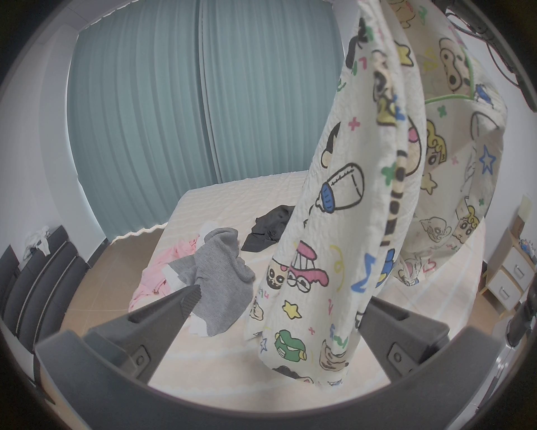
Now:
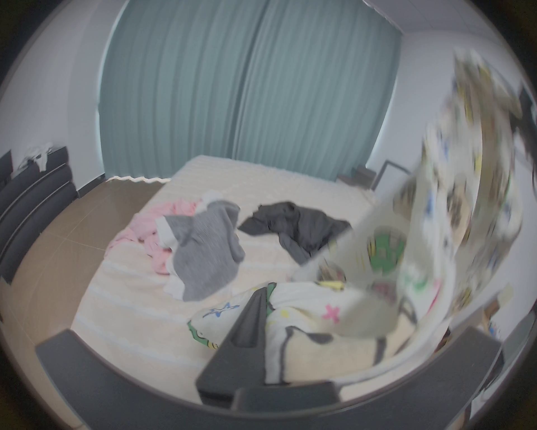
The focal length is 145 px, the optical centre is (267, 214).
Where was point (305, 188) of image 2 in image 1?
[296, 185]
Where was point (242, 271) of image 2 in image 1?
[256, 290]
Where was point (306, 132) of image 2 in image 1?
[279, 132]
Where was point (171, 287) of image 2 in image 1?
[195, 327]
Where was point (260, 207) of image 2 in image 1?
[257, 220]
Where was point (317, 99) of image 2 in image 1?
[276, 97]
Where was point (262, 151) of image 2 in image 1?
[244, 165]
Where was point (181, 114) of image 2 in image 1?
[157, 159]
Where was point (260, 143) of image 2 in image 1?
[239, 158]
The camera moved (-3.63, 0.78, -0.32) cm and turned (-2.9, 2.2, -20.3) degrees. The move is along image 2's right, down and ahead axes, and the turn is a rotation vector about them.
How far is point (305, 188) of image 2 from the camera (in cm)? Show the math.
In image 1: (296, 185)
Lens distortion: small
With the camera's turn undone = (296, 185) rotated by (2.9, -2.2, 20.3) degrees = (300, 189)
Disparity in x = 300 - 305 = -5 px, too small to triangulate
Depth by eye ~ 97.9 cm
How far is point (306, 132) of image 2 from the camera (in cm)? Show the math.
In image 1: (279, 132)
Lens distortion: too large to triangulate
Depth by eye ~ 139.8 cm
